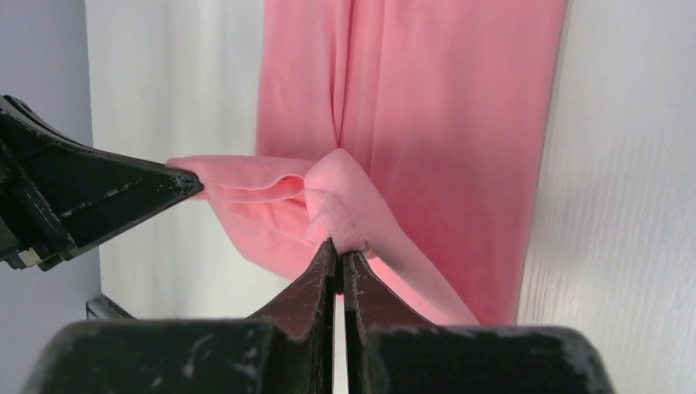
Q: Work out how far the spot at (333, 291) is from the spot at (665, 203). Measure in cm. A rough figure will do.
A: About 16 cm.
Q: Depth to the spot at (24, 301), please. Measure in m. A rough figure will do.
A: About 0.62 m.
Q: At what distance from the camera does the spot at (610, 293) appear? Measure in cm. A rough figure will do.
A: About 18 cm.
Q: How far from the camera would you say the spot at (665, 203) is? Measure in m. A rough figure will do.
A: About 0.16 m.
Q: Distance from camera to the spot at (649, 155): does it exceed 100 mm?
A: Yep.
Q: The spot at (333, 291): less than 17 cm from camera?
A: Yep.
